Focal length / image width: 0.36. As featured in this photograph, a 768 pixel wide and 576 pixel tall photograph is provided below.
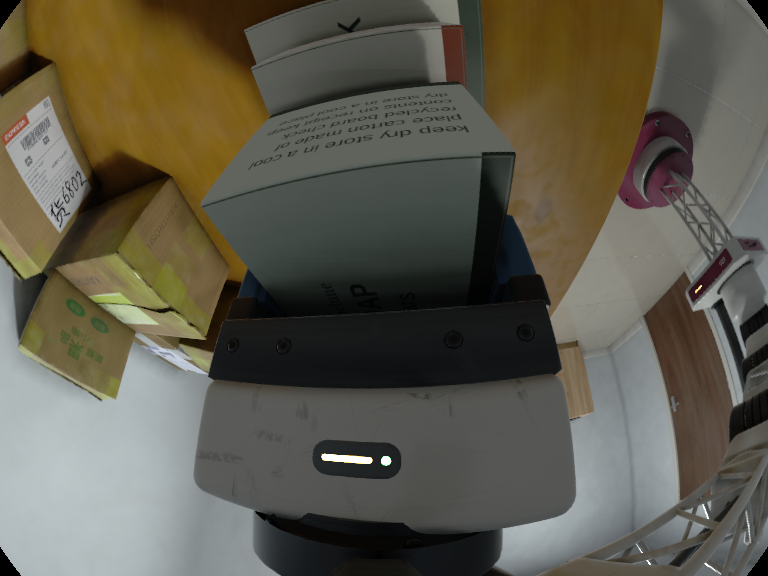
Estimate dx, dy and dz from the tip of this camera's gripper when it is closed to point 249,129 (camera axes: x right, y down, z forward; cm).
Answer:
(-12.5, -11.5, 8.0)

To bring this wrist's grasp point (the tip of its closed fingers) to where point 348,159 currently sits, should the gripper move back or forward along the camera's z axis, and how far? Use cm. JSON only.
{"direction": "back", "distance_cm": 7.5}

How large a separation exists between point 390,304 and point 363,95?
0.244 ft

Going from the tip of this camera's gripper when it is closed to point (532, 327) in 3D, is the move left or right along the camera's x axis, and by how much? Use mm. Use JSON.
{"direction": "right", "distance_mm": 35}

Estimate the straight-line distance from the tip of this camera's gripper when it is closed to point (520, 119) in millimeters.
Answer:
180

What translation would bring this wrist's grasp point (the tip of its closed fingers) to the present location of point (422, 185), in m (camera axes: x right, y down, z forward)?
(0.007, 0.009, -0.073)

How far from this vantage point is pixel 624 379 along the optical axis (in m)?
2.290

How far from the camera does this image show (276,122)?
0.082 metres

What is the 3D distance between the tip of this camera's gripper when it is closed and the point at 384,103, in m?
0.061

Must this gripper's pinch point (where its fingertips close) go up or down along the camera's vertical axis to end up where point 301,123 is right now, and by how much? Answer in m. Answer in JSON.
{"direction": "up", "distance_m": 0.021}

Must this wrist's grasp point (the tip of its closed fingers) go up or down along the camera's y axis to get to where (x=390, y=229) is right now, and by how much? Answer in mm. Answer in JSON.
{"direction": "down", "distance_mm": 16}

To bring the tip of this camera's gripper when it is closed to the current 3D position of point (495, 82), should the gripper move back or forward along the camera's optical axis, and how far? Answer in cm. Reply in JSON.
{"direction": "forward", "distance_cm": 4.2}

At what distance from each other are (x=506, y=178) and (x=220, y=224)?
7.0 centimetres

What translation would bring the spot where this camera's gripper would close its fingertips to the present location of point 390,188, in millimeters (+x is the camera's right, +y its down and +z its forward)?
(0, 10, -72)

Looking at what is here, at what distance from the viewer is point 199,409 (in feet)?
1.827

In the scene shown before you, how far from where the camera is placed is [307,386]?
0.062 metres

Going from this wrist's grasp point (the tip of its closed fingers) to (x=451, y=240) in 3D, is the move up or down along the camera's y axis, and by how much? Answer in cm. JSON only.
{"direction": "down", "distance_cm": 1.9}

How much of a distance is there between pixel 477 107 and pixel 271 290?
3.34 inches

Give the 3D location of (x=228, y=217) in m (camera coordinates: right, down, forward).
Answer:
(-0.039, -0.018, 0.062)

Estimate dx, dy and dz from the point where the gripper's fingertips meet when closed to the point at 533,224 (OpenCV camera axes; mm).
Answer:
(178, -46, 168)
